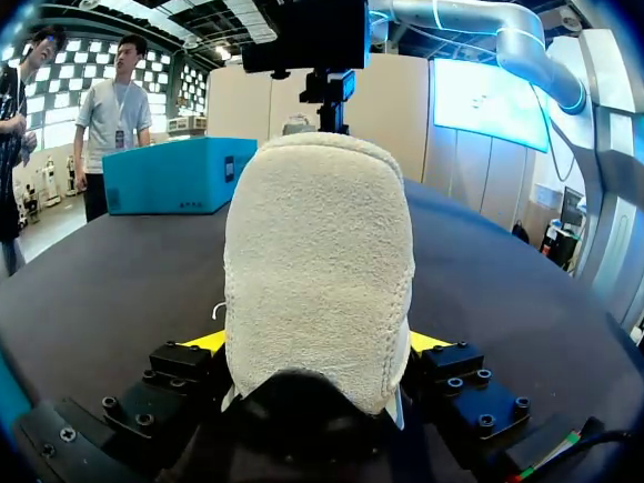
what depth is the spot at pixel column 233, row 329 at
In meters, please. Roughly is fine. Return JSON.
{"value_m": 0.08}
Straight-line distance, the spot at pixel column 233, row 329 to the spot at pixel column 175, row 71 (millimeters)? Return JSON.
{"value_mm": 6787}
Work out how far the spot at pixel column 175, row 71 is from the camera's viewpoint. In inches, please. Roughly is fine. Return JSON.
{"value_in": 152}
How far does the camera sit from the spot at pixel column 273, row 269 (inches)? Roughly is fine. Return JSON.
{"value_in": 3}
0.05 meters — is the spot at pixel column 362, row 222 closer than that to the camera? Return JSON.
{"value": false}
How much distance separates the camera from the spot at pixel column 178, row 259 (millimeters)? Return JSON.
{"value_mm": 238}
